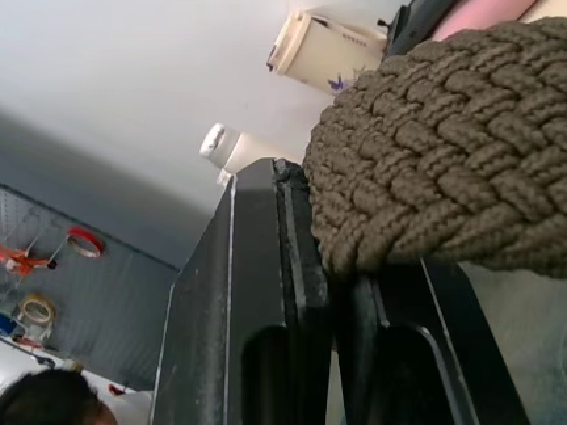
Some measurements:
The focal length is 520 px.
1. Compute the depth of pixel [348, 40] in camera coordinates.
The depth is 28.8 inches.
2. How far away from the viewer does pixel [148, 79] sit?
Maybe 34.8 inches.
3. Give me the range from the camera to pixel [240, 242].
About 2.5 inches from the camera.
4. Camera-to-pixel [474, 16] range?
Close to 19.8 inches.
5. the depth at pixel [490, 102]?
Somewhere near 2.4 inches.
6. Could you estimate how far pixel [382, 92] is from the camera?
Approximately 2.7 inches.
